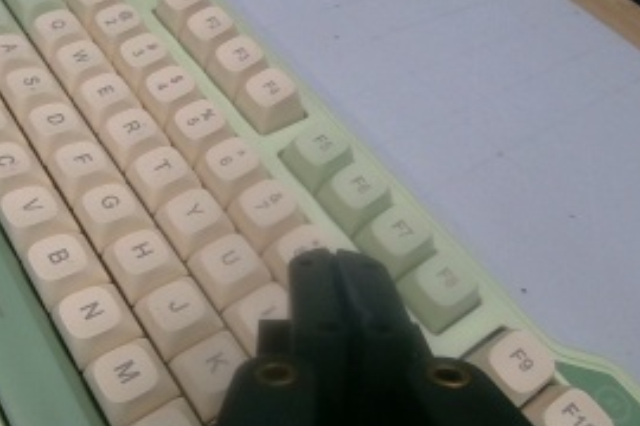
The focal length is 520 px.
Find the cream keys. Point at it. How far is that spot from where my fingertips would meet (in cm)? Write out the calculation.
Where the fingertips would meet: at (331, 309), depth ≈ 11.2 cm
Cream keys: at (145, 249), depth ≈ 13.9 cm
Forward = object depth − fingertip depth = 13.9 − 11.2 = 2.7 cm
Right of the fingertips ≈ -4.8 cm
Down from the fingertips ≈ -1.4 cm
Straight-line distance = √(forward² + right² + down²) = √(2.7² + (-4.8)² + (-1.4)²) = 5.7 cm
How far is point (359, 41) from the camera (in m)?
0.26
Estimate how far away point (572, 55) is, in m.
0.29
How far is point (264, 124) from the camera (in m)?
0.17
